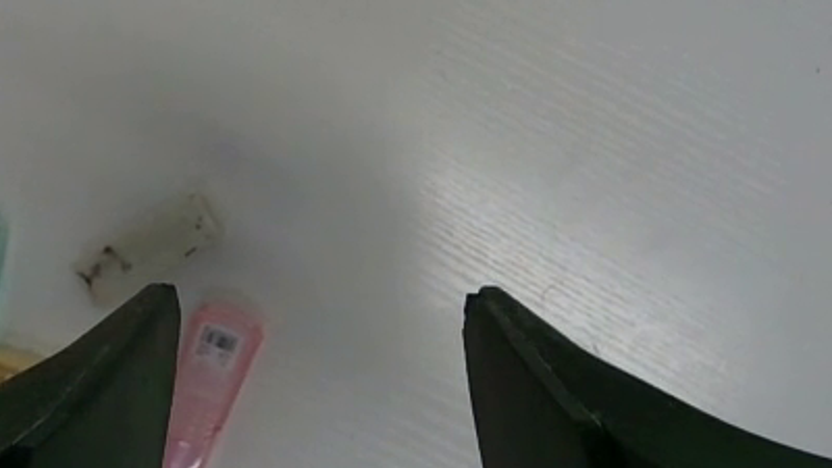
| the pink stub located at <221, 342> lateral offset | left 0.038 metres |
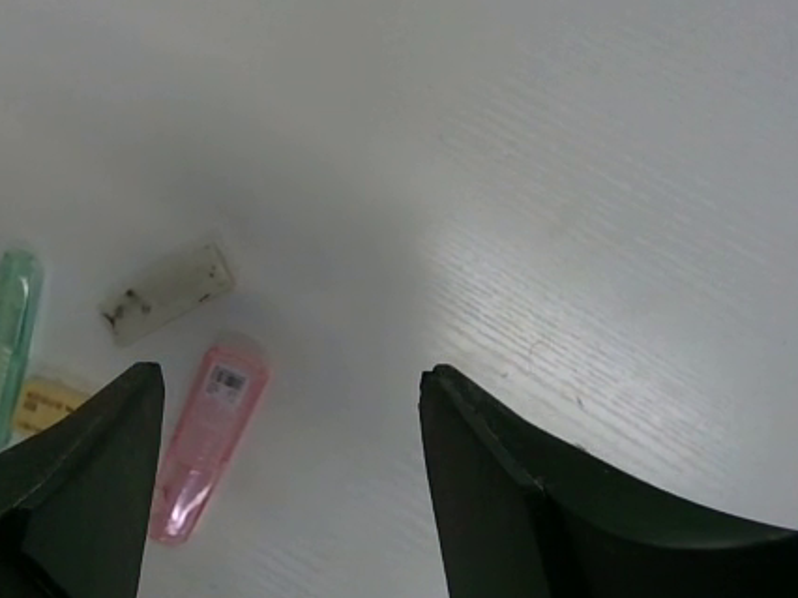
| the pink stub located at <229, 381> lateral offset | left 0.026 metres |
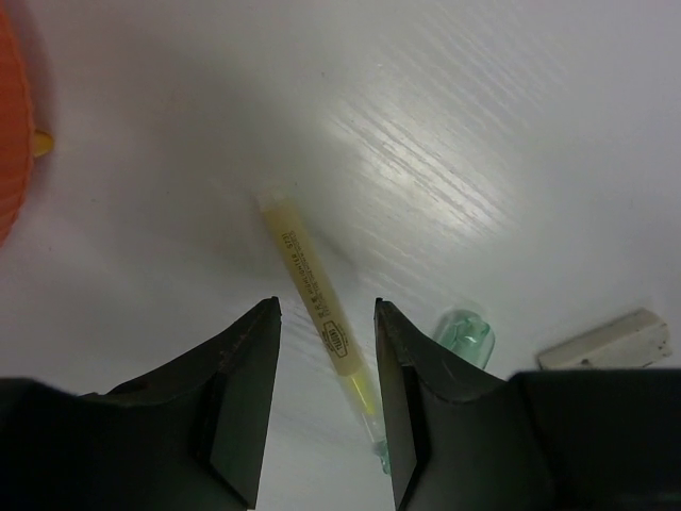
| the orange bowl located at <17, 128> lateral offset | left 0.086 metres |
